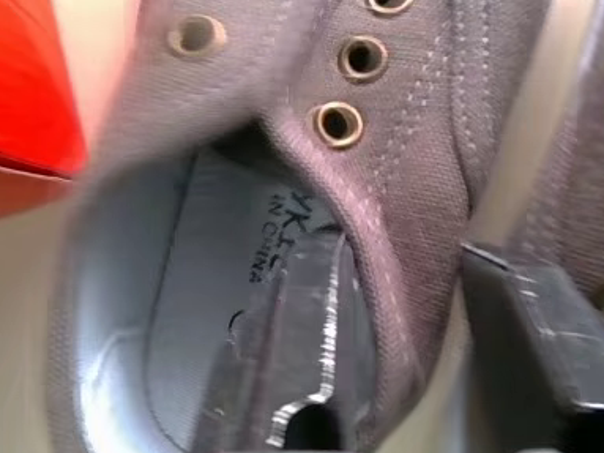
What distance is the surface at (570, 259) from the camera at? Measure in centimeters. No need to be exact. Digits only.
10

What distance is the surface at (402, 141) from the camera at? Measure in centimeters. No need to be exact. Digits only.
10

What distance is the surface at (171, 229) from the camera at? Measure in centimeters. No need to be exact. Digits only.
12

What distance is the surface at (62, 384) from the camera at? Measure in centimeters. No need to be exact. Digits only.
10

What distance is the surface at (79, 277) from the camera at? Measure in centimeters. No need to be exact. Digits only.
10

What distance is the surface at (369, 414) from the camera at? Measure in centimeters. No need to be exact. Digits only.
9

